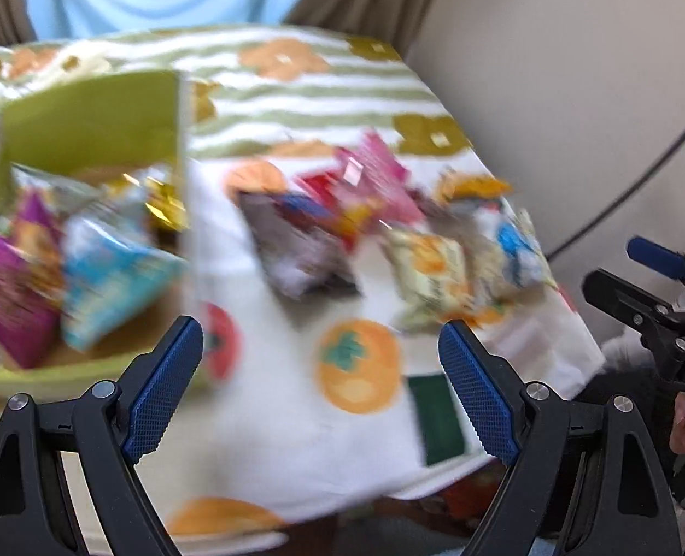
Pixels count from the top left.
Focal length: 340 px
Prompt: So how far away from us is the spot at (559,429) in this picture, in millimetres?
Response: 64 mm.

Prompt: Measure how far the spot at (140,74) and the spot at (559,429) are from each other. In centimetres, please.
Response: 41.6 cm.

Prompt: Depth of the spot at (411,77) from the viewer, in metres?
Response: 1.011 m.

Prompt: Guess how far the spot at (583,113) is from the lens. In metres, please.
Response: 0.639 m.

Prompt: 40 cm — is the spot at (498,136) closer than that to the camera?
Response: No.

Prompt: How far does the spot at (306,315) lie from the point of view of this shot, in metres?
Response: 0.316 m.

